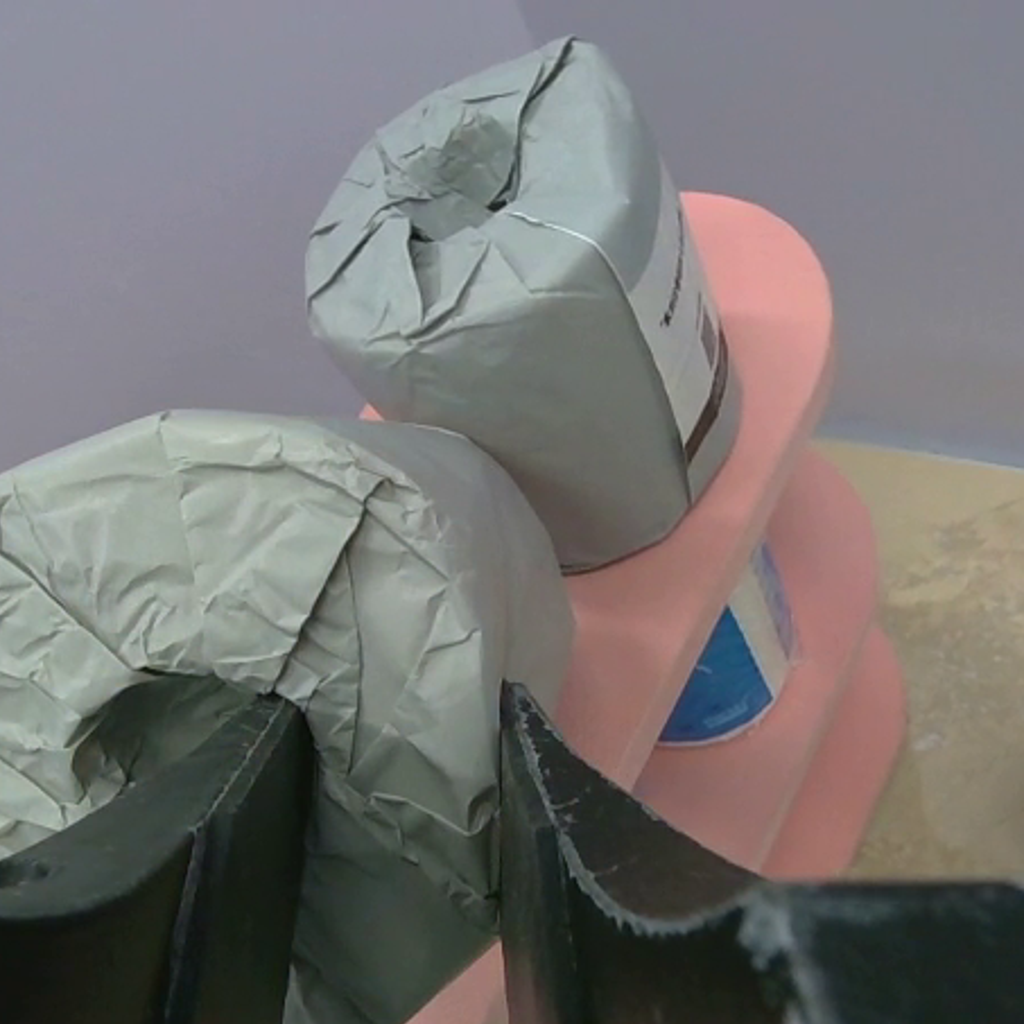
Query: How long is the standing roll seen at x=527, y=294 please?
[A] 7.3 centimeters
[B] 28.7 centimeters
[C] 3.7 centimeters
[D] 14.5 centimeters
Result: [D] 14.5 centimeters
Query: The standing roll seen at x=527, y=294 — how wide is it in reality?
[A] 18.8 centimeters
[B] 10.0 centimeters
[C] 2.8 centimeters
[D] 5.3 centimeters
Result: [B] 10.0 centimeters
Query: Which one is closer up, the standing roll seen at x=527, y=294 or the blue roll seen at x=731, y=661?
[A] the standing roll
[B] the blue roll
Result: [A] the standing roll
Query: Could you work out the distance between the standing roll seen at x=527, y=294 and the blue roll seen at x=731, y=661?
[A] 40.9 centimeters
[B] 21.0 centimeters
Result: [B] 21.0 centimeters
